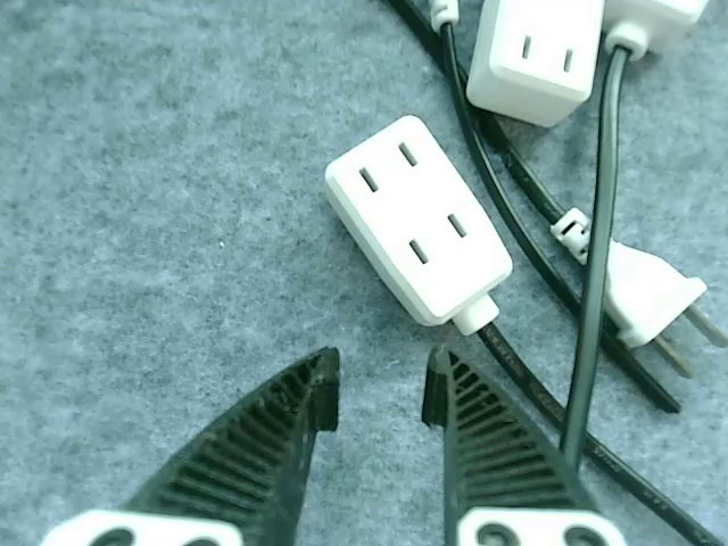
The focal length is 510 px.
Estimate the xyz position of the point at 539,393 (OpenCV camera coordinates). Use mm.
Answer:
(44, 32, 140)

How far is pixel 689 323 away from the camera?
145 mm

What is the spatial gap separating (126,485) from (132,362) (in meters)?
0.033

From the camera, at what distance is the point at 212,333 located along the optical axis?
0.472ft

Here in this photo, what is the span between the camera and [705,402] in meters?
0.141

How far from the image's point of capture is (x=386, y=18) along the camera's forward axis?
0.524 feet

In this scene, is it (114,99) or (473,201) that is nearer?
(473,201)

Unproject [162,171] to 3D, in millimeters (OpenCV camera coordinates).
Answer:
(-63, -30, 151)

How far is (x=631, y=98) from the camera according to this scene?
0.155m

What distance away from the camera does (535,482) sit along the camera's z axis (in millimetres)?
86

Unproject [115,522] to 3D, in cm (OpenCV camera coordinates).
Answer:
(-3.7, 3.5, 7.2)

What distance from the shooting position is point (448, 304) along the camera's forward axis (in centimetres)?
12.7

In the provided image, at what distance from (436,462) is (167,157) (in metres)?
0.116

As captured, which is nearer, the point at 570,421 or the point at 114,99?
the point at 570,421

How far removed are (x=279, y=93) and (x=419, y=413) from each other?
0.336 ft

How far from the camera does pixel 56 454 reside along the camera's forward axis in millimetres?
139

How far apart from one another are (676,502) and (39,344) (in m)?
0.180

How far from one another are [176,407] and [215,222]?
53 millimetres

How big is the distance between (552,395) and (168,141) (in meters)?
0.132

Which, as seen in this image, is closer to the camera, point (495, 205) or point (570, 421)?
point (570, 421)

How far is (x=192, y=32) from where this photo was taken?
158mm
